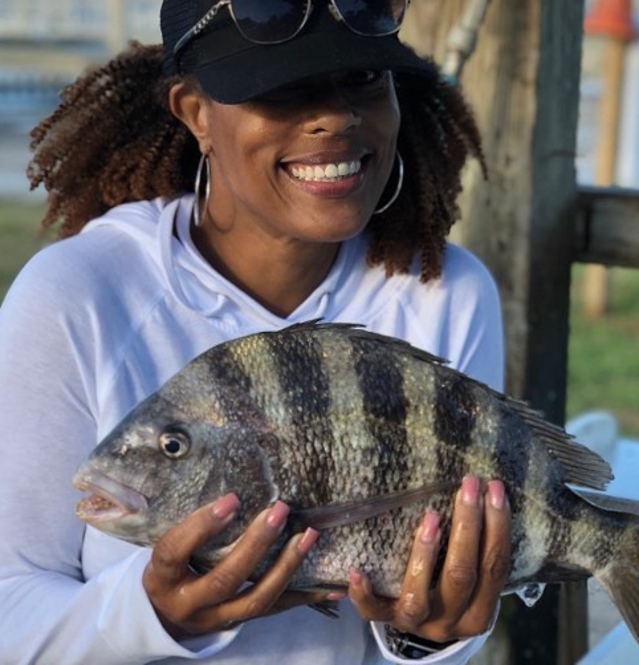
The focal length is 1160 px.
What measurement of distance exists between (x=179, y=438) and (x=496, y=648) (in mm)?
1734

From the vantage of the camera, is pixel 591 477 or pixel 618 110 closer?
pixel 591 477

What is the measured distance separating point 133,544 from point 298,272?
57 centimetres

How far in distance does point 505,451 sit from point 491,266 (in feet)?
4.04

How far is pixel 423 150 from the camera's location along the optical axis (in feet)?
7.31

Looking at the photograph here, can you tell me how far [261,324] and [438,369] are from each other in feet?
1.23

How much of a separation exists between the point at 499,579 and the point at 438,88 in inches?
40.1

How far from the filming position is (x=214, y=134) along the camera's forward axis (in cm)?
194

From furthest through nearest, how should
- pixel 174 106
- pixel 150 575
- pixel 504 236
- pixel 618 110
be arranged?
1. pixel 618 110
2. pixel 504 236
3. pixel 174 106
4. pixel 150 575

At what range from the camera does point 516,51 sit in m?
2.74

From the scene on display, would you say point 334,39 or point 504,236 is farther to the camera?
point 504,236

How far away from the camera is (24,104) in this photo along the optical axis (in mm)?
36482

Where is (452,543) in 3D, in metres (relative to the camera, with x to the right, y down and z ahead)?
(0.19, 0.30, 1.65)

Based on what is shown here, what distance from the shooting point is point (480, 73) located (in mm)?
2796

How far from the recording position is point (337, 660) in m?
1.93

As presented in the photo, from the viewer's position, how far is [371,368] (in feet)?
5.57

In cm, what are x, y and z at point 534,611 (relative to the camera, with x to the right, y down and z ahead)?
(56, 72, 303)

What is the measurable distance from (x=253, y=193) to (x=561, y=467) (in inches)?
25.5

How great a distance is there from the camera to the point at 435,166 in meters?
2.24

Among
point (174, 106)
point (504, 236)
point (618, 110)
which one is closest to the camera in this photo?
point (174, 106)

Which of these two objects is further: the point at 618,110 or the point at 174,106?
the point at 618,110

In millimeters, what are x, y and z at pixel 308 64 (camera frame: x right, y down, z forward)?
(-17, -400, 1732)

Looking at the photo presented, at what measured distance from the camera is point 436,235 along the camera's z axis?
216cm
